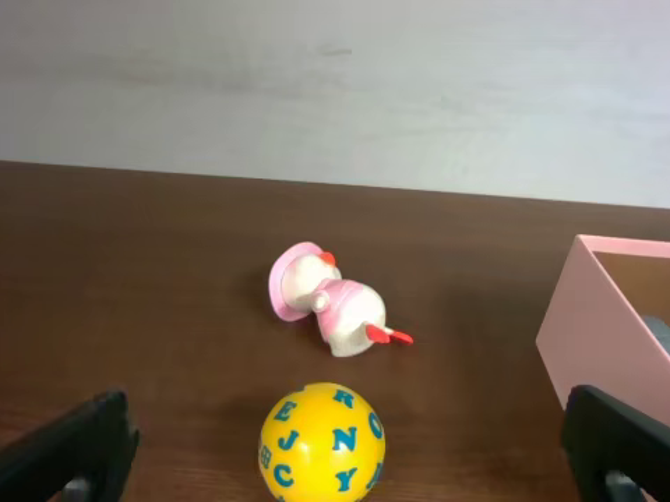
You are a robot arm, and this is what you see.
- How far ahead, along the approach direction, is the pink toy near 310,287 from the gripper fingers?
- ~9.1 in
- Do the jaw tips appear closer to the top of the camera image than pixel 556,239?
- no
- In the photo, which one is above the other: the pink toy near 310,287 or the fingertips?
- the pink toy near 310,287
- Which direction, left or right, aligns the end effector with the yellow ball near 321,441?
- left
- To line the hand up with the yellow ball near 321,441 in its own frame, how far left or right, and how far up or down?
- left by 0.6 in, down by 4.3 in
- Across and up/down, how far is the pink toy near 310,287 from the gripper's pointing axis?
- left by 1.3 in, down by 4.2 in
